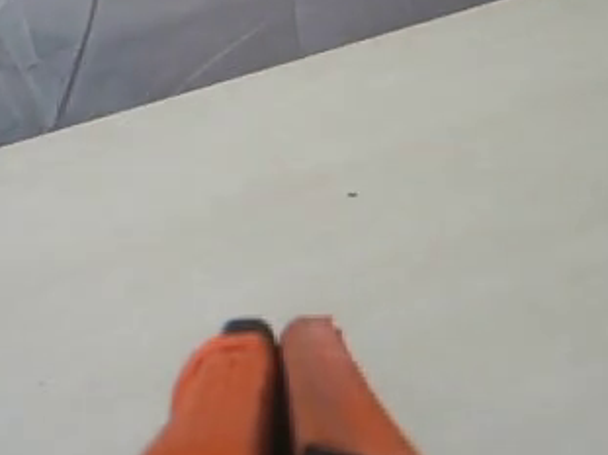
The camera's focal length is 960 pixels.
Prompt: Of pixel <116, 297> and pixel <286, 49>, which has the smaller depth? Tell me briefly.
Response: Pixel <116, 297>, by the look of it.

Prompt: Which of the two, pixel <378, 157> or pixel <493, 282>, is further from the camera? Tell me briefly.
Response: Looks like pixel <378, 157>.

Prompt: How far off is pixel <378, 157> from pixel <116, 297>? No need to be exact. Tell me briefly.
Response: 204 mm or so.

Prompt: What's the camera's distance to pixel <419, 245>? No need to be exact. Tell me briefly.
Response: 572 mm, roughly.

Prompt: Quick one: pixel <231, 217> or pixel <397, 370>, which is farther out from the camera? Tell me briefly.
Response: Pixel <231, 217> is the more distant one.

